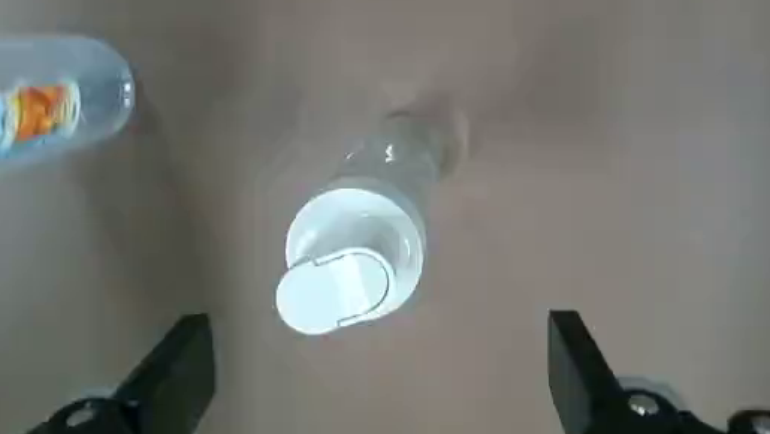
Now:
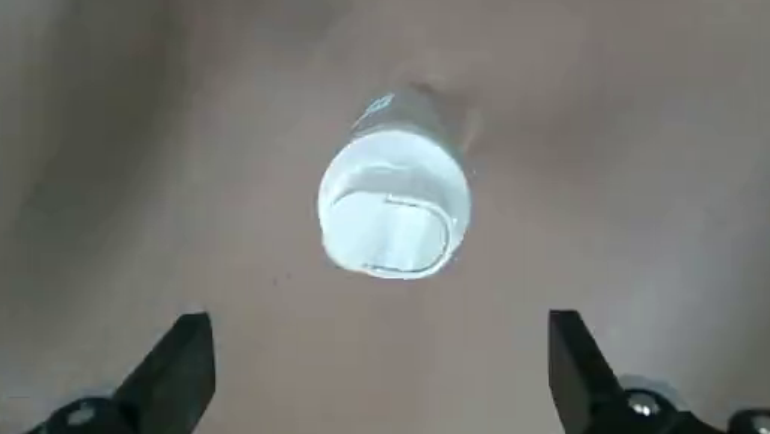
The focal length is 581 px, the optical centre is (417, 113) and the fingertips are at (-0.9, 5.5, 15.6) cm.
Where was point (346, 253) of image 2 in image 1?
[301, 323]
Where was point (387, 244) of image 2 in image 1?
[339, 297]
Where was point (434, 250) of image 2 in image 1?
[379, 288]
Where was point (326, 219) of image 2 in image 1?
[279, 299]
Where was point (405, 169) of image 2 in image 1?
[342, 223]
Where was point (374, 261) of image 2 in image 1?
[336, 316]
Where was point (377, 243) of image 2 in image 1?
[330, 301]
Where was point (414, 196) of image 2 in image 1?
[342, 248]
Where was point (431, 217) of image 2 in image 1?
[365, 260]
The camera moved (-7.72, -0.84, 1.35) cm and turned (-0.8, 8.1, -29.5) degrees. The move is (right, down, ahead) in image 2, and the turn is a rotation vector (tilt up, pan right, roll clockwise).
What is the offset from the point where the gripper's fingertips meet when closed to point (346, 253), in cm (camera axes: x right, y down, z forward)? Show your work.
Match in image 1: (301, 323)
Lens distortion: small
With the camera's turn undone = (301, 323) rotated by (0.8, -8.1, 29.5) degrees = (124, 215)
Parallax in x = 124 - 346 = -222 px
Pixels from centre = 124 - 417 = -293 px
Depth = (focal length * move right - pixels from centre * move ahead) / parallax = (581 * (-7.72) - (-293) * 1.35) / (-222) = (-4485.32 - (-395.55)) / (-222) = -4089.77 / (-222) = 18.4 cm
Right of the camera = (x - centre x) * depth / focal length = (346 - 417) * 18.4 / 581 = -2.2 cm
Down from the camera = (y - centre y) * depth / focal length = (253 - 113) * 18.4 / 581 = 4.4 cm
Offset = (right, down, depth) - fingertips = (-2.2, 4.4, 18.4) - (-0.9, 5.5, 15.6) = (-1.3, -1.1, 2.8) cm
Between the fingers? no
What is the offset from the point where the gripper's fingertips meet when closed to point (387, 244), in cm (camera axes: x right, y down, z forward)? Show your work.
Match in image 1: (339, 297)
Lens distortion: small
With the camera's turn undone = (339, 297) rotated by (0.8, -8.1, 29.5) degrees = (175, 210)
Parallax in x = 175 - 387 = -212 px
Pixels from centre = 175 - 417 = -242 px
Depth = (focal length * move right - pixels from centre * move ahead) / parallax = (581 * (-7.72) - (-242) * 1.35) / (-212) = (-4485.32 - (-326.7)) / (-212) = -4158.62 / (-212) = 19.6 cm
Right of the camera = (x - centre x) * depth / focal length = (387 - 417) * 19.6 / 581 = -1.0 cm
Down from the camera = (y - centre y) * depth / focal length = (244 - 113) * 19.6 / 581 = 4.4 cm
Offset = (right, down, depth) - fingertips = (-1.0, 4.4, 19.6) - (-0.9, 5.5, 15.6) = (-0.1, -1.1, 4.0) cm
Between the fingers? no
